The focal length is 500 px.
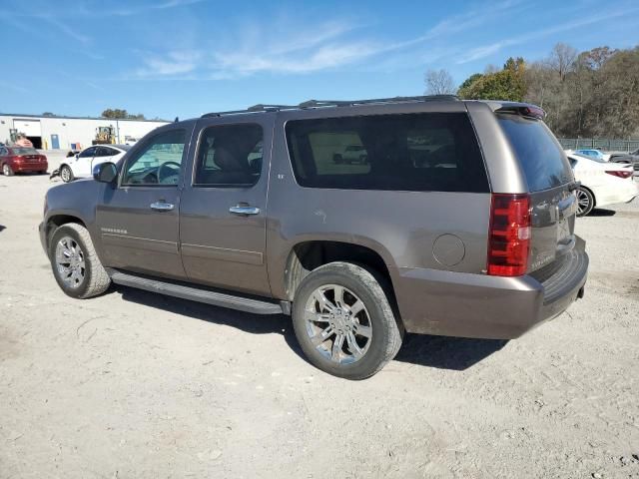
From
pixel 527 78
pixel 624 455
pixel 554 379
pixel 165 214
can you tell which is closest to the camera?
pixel 624 455

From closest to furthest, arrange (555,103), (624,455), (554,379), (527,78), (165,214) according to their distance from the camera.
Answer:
(624,455) < (554,379) < (165,214) < (555,103) < (527,78)

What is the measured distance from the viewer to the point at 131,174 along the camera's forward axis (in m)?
4.87

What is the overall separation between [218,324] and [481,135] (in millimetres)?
2957

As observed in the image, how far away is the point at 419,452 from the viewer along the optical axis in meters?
2.79

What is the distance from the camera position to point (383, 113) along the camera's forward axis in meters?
3.41

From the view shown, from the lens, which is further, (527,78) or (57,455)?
(527,78)

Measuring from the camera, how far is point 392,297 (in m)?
3.49

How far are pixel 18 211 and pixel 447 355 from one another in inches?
484

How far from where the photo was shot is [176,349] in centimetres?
417

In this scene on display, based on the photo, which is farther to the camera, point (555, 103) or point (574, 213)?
point (555, 103)

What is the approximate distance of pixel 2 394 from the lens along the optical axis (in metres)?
3.43

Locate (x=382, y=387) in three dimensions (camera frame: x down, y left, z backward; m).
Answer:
(1.04, -0.45, -3.52)

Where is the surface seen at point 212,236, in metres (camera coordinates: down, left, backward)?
(-0.03, 0.88, -4.12)

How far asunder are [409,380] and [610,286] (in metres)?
3.32

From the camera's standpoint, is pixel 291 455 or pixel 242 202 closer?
pixel 291 455

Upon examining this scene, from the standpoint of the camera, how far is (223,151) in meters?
4.29

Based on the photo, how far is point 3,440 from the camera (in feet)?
9.55

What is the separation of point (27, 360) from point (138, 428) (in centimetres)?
153

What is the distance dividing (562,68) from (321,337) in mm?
73994

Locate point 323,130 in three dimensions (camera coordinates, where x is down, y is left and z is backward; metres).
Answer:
(-0.81, -0.03, -3.70)

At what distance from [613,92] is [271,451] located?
199ft

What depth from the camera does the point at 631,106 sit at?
51.3 meters
